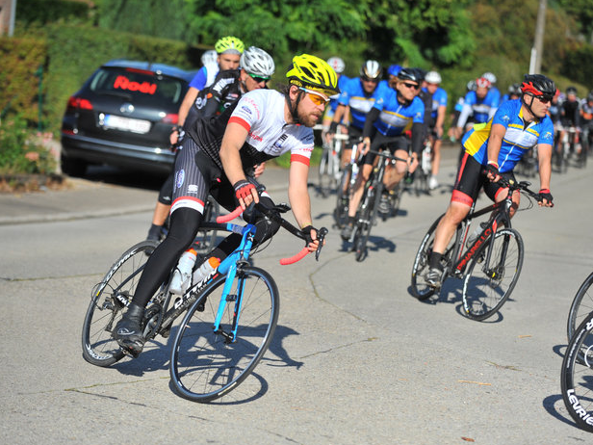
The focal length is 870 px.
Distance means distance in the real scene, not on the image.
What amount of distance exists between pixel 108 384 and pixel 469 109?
38.2 feet

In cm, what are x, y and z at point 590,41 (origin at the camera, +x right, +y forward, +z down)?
(1640, 4845, -1006)

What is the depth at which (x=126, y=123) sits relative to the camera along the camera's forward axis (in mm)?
12382

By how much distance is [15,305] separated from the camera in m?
6.54

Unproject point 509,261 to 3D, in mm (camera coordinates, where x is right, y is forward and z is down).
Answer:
(1771, 7228, 324)

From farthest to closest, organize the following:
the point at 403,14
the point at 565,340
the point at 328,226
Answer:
the point at 403,14, the point at 328,226, the point at 565,340

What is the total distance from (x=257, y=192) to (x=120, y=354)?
4.08 feet

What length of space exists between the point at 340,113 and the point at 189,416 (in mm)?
7878

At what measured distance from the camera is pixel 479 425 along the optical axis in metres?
4.67

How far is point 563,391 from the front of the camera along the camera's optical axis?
4714mm

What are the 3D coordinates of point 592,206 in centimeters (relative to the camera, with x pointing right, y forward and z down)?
(529, 1554, -28)

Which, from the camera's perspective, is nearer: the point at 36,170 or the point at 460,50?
the point at 36,170

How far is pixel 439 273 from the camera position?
24.4 ft

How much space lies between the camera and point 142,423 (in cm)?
435

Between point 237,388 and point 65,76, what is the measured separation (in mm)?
17205

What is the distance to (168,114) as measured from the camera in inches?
488

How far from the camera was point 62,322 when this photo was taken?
6.19 m

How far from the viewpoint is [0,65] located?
17980mm

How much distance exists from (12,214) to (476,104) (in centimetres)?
853

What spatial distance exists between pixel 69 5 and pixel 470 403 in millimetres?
38267

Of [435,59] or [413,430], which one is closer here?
[413,430]

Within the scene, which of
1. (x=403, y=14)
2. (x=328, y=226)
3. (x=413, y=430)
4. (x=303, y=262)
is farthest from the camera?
(x=403, y=14)

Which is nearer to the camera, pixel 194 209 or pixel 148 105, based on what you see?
pixel 194 209
